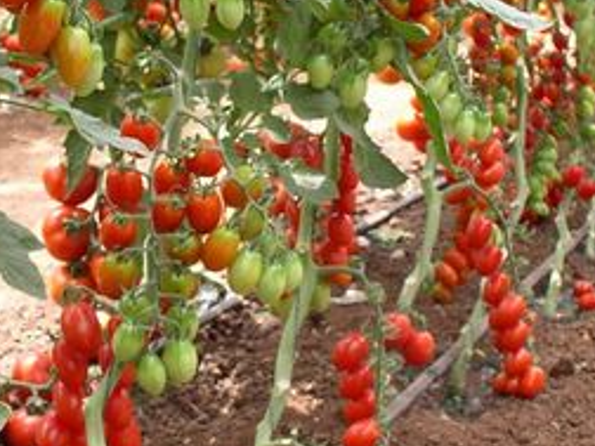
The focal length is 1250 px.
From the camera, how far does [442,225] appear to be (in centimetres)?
463

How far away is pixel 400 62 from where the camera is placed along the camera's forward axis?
2.04 metres

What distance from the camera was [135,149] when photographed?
54.1 inches

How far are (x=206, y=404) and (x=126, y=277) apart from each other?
1556 mm

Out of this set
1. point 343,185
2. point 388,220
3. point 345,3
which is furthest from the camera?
point 388,220

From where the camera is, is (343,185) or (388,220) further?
(388,220)

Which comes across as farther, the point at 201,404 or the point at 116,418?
the point at 201,404

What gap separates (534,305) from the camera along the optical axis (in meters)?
4.06

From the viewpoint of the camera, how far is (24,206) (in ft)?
16.6

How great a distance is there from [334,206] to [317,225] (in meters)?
0.06

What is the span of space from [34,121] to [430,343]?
4.12m

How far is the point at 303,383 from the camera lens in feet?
10.8

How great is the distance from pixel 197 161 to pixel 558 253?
90.4 inches

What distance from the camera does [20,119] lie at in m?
6.46

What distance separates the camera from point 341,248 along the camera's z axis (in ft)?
8.02

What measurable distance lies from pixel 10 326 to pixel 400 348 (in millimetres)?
1292

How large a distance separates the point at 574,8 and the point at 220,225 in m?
1.67

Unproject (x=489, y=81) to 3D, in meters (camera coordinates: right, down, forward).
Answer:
(0.48, -0.35, 3.17)

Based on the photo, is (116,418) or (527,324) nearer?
(116,418)

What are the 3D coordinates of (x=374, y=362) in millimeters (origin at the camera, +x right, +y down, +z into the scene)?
(143, 262, 2348)

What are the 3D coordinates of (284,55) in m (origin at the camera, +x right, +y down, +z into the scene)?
(-0.02, -0.27, 2.03)

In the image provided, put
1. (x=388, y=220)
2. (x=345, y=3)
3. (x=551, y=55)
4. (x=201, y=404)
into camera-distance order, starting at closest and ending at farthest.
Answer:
(x=345, y=3) → (x=201, y=404) → (x=551, y=55) → (x=388, y=220)

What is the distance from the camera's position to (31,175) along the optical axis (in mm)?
5508
